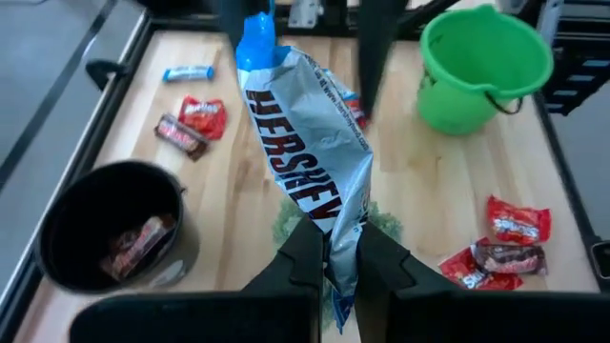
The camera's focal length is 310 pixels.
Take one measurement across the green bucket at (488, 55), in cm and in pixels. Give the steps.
Actual size ≈ 15.8 cm
Edges: (424, 69), (552, 69)
Apparent size = 552 - 424 = 128 px
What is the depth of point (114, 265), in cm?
36.7
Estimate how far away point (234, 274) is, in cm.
40.3
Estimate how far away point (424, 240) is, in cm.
42.3
